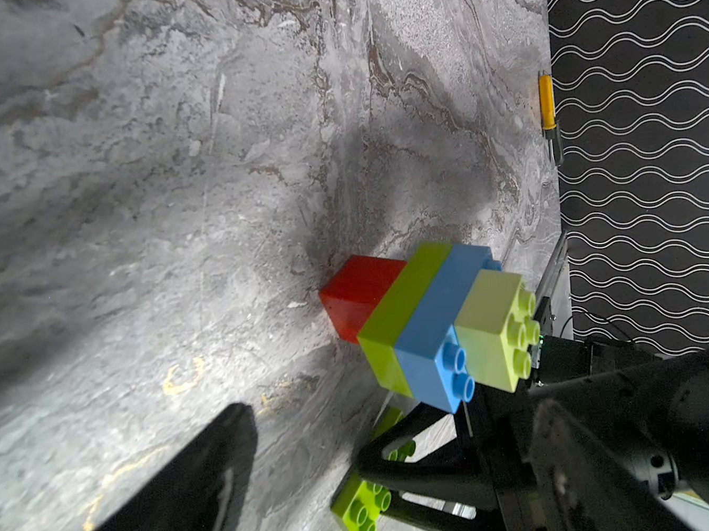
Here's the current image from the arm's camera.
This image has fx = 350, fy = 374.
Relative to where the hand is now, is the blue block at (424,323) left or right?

Hmm, right.

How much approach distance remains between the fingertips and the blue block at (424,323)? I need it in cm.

Roughly 5.1cm.

